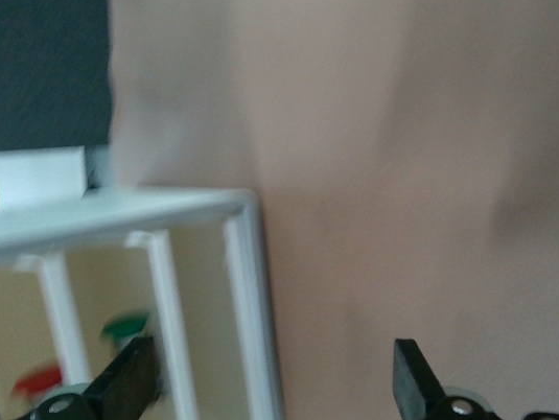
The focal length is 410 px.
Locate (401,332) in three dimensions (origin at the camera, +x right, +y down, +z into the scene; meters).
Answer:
(0.074, 0.075, 0.242)

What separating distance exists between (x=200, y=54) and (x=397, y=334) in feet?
1.01

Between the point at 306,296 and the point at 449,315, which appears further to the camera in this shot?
the point at 306,296

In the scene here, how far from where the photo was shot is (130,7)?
0.52 m

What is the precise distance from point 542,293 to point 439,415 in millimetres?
104

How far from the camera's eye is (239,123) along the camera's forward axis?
0.35 m

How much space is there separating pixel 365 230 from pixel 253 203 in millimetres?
117

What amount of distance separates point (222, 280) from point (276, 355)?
85 millimetres

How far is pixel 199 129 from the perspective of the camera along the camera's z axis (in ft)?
1.38

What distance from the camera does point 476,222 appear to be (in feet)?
0.63

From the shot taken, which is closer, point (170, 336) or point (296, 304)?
point (170, 336)

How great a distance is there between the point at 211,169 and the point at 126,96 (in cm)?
26.4

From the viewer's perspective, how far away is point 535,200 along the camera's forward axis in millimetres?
168

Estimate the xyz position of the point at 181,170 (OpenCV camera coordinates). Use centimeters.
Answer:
(-11.2, -4.5, 47.2)

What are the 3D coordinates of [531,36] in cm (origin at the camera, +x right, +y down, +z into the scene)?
(10.3, -7.1, 15.9)

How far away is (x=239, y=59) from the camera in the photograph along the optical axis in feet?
1.10

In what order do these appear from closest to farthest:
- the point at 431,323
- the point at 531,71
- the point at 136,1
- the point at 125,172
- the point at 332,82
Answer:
1. the point at 531,71
2. the point at 431,323
3. the point at 332,82
4. the point at 136,1
5. the point at 125,172

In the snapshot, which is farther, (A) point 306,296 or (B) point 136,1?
(B) point 136,1

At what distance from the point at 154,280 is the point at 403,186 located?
7.84 inches

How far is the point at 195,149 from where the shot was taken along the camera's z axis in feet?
1.42

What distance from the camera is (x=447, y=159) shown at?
7.83 inches

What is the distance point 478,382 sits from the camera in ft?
0.67

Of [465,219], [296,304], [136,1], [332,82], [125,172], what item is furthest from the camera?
[125,172]
